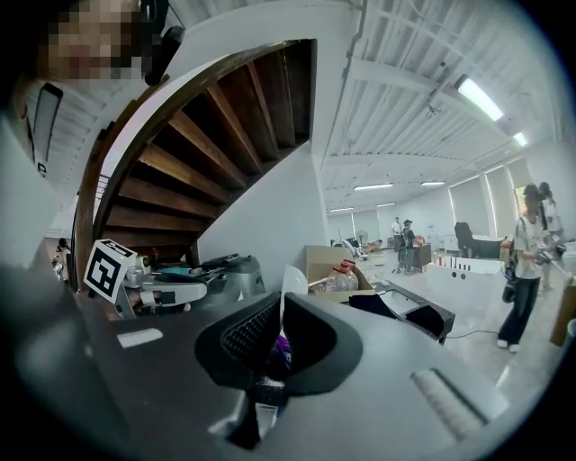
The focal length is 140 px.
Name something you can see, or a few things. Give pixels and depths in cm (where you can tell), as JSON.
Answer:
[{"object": "tub", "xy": [281, 346]}, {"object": "spoon", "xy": [292, 285], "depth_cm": 12.4}]

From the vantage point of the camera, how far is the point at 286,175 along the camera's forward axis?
165.3 centimetres

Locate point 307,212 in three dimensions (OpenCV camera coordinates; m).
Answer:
(0.262, -0.159, 1.641)

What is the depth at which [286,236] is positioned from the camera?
1627 millimetres

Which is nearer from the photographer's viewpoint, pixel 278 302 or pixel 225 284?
pixel 278 302

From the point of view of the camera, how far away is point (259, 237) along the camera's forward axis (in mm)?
1634

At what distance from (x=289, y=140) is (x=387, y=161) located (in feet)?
7.218

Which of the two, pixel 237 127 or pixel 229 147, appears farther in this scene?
pixel 229 147

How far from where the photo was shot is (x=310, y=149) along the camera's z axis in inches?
65.92

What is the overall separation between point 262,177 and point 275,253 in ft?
3.140

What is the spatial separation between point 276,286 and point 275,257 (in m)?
0.365

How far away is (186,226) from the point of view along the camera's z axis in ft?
4.487

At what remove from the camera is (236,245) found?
1648 mm

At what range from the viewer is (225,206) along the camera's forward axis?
65.14 inches

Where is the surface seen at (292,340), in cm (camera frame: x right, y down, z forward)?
(0.5, 8.7, 8.5)

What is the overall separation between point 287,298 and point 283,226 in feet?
5.035

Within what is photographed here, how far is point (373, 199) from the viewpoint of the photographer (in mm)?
4038

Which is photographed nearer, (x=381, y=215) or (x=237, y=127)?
(x=237, y=127)
